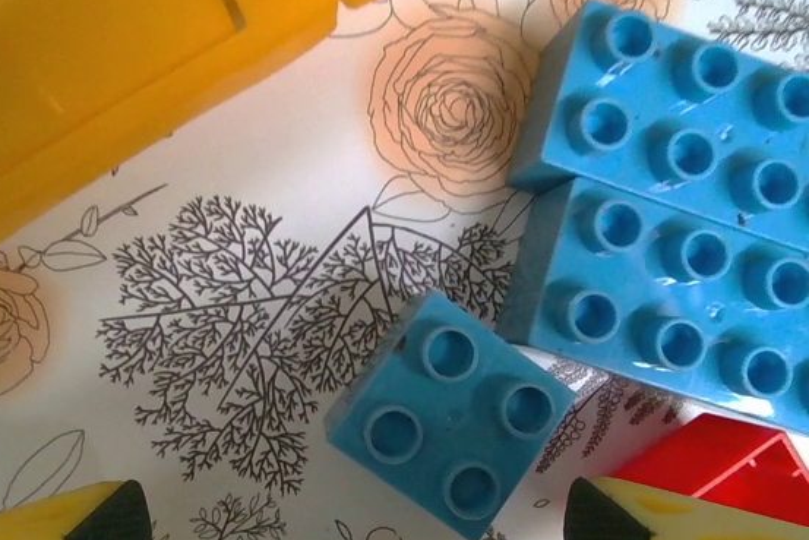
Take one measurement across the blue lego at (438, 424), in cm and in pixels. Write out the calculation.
True size ~ 3.1 cm
Opposite edges: (395, 487), (499, 339)
Apparent size = sqrt((499 - 395)**2 + (487 - 339)**2) = 181 px
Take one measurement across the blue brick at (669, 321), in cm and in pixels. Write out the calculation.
True size ~ 3.1 cm
Opposite edges: (650, 383), (701, 219)
Apparent size = sqrt((701 - 650)**2 + (383 - 219)**2) = 172 px
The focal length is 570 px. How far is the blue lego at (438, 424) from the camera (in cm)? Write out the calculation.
Distance from the camera = focal length * true size / apparent size = 570 * 3.1 / 181 = 9.8 cm
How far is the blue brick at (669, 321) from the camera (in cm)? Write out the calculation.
Distance from the camera = focal length * true size / apparent size = 570 * 3.1 / 172 = 10.3 cm
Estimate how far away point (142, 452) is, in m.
0.112
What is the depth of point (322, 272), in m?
0.115
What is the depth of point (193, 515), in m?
0.112
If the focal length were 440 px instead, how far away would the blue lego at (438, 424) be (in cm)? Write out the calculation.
Distance from the camera = focal length * true size / apparent size = 440 * 3.1 / 181 = 7.5 cm
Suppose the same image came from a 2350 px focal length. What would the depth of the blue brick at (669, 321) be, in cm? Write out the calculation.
Distance from the camera = focal length * true size / apparent size = 2350 * 3.1 / 172 = 42.4 cm
